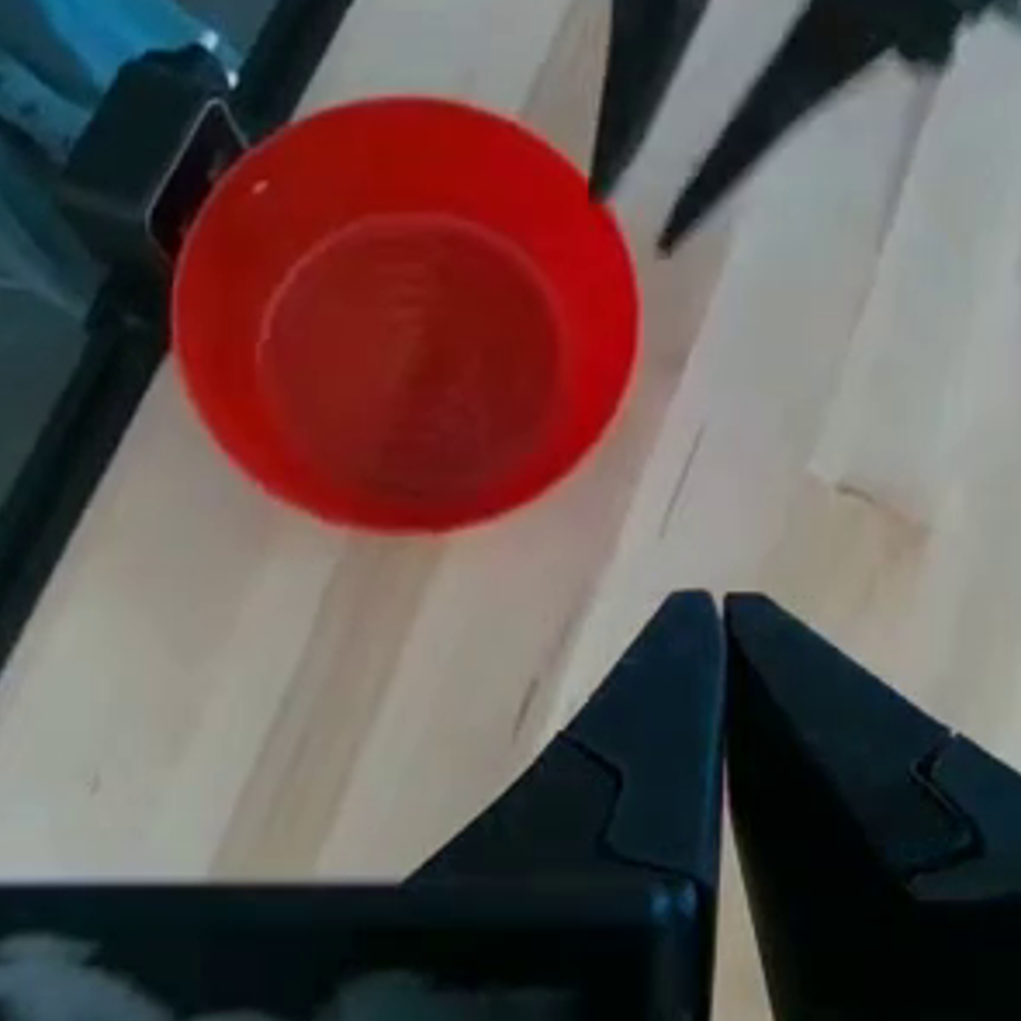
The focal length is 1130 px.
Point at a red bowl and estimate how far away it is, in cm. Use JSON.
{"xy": [410, 275], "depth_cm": 33.6}
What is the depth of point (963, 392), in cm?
35.6
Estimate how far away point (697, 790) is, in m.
0.068
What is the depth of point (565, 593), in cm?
32.3
